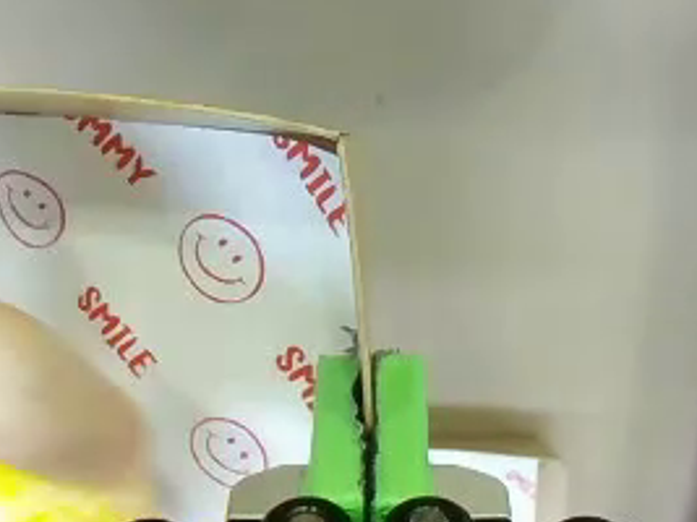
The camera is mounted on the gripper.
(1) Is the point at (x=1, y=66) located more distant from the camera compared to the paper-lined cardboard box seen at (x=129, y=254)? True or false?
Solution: true
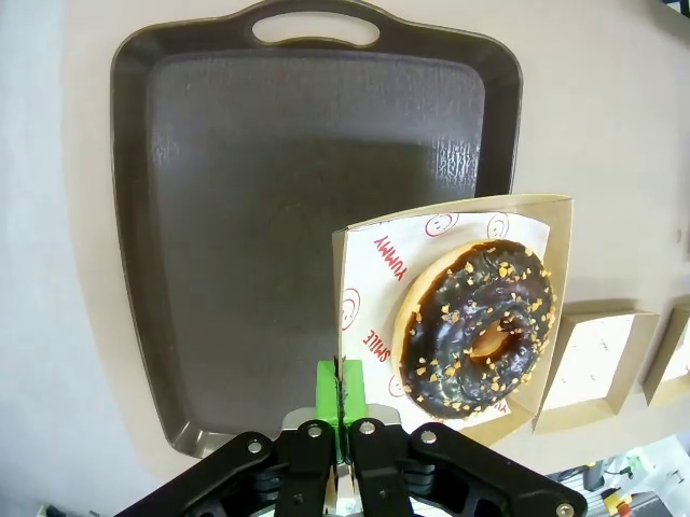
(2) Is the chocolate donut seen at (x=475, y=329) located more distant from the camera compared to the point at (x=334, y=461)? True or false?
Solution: true
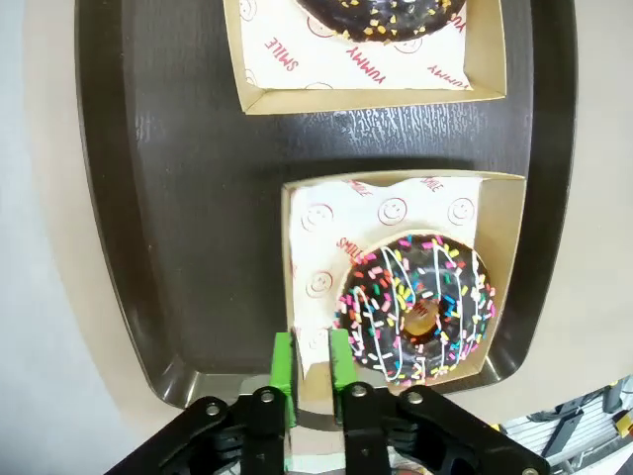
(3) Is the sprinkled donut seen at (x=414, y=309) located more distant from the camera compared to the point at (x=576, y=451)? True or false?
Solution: false
